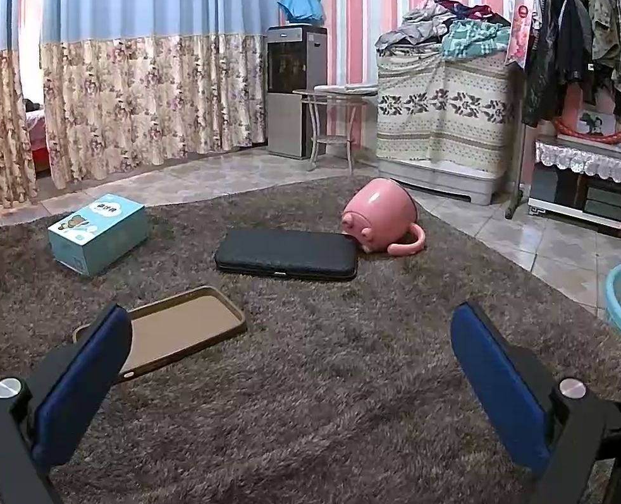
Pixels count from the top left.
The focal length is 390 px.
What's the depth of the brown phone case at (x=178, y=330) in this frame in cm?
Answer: 32.7 cm
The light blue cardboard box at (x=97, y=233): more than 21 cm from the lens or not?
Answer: yes
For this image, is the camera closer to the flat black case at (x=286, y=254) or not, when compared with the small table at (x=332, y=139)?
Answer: yes
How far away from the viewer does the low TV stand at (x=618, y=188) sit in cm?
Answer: 155.9 cm
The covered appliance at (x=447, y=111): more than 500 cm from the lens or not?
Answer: no
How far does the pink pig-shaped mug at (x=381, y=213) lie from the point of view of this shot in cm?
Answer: 44.2 cm
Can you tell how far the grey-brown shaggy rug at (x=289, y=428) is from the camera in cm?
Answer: 24.2 cm
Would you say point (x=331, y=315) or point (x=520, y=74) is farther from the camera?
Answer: point (x=520, y=74)
